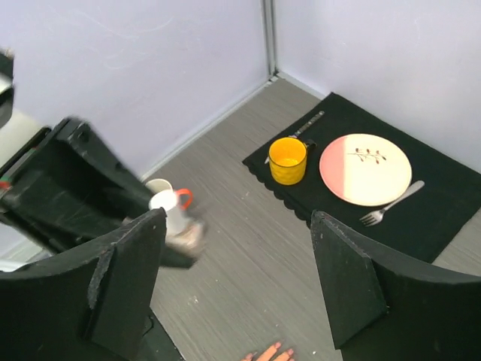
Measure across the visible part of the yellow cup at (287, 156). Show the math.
Real size ≈ 11.1 cm
Edges: (287, 138), (287, 184)
Apparent size = 184 − 138 = 46 px
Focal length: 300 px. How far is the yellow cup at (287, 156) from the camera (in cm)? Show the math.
Depth = focal length × real size ÷ apparent size = 300 × 11.1 ÷ 46 = 72.4 cm
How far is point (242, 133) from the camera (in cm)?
84.3
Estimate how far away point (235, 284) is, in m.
0.619
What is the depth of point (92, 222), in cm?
18.7
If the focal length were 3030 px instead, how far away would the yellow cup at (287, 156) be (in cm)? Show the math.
Depth = focal length × real size ÷ apparent size = 3030 × 11.1 ÷ 46 = 731.2 cm
